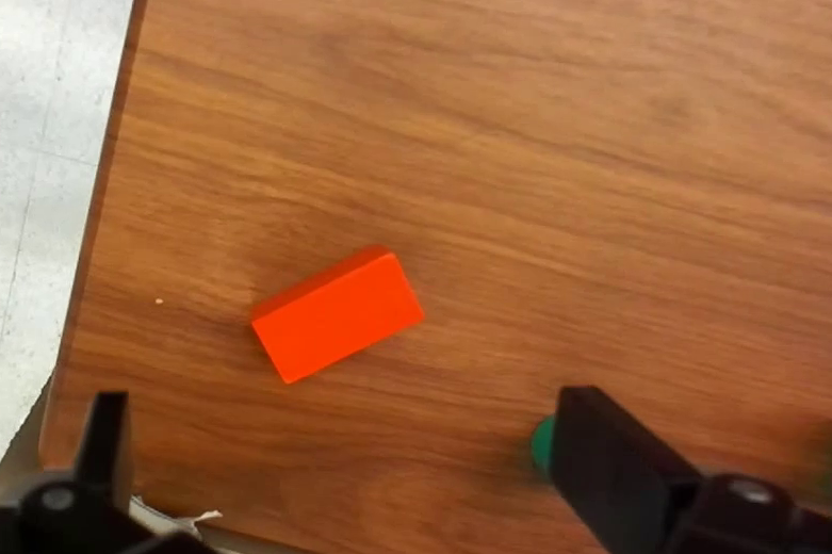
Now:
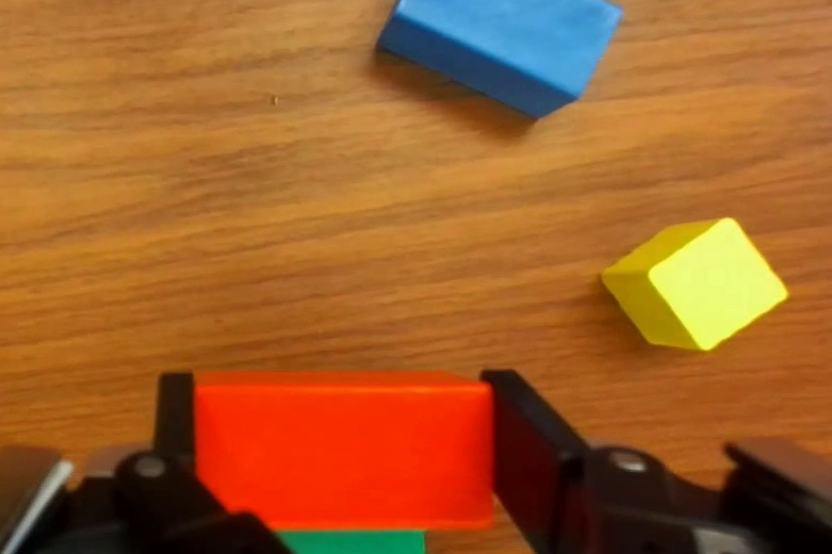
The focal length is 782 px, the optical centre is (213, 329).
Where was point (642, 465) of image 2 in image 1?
on the gripper
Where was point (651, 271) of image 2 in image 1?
out of view
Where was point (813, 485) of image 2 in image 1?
on the gripper
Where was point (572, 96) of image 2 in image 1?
out of view
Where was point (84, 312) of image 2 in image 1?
[795, 270]
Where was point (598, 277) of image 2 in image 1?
out of view
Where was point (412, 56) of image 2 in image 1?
out of view
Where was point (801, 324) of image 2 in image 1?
out of view
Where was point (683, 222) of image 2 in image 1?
out of view
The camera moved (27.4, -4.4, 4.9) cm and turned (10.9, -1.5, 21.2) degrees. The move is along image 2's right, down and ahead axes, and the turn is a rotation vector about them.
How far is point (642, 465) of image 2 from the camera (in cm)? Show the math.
Match in image 1: it moves with the camera, so can't triangulate
Depth ≈ 12.2 cm
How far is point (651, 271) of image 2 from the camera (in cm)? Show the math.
Match in image 1: out of view, so can't triangulate
Depth ≈ 23.0 cm
